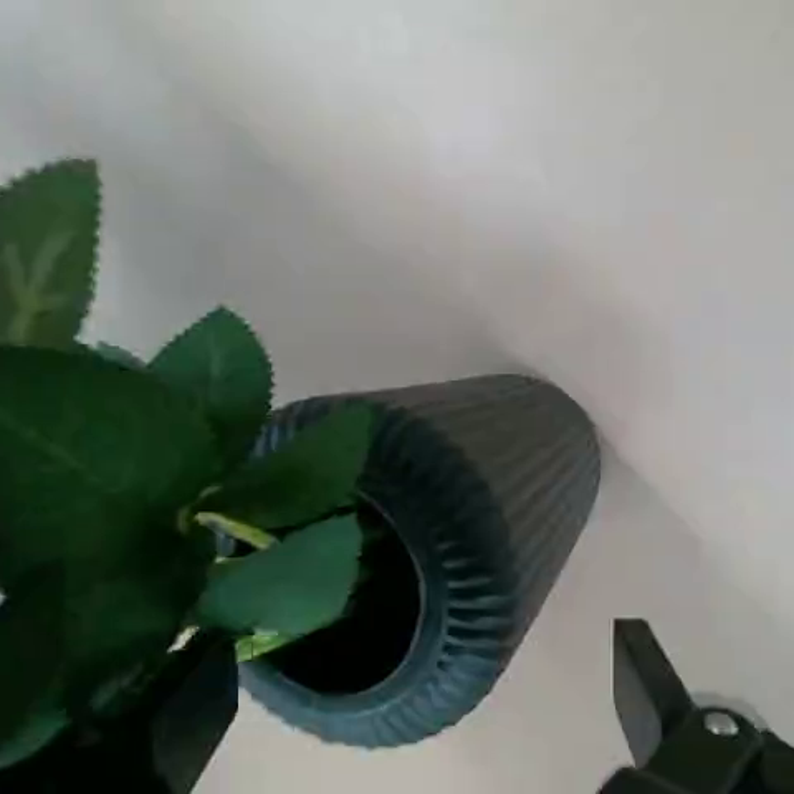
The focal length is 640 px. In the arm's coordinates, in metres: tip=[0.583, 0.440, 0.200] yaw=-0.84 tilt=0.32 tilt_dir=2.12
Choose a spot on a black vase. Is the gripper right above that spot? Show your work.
Black vase: pixel (480, 483)
Where the gripper would land: (466, 586)
Gap right in the image ≈ 0.001 m
Gap up in the image ≈ 0.027 m
Image right, in the arm's axes = (cos(yaw), sin(yaw)) = (cos(-0.84), sin(-0.84)) = (0.667, -0.745)
Image up, in the arm's axes = (-sin(yaw), cos(yaw)) = (0.745, 0.667)
Move = gap right × image right + gap up × image up = 0.001 × (0.667, -0.745) + 0.027 × (0.745, 0.667) = (0.021, 0.017) m
Target = tip + move = (0.583, 0.440) + (0.021, 0.017) = (0.604, 0.457) m
Length of the move = √(0.021² + 0.017²) = 0.027 m
Lined up (within 0.02 m)? 0.027 ≥ 0.02, so no
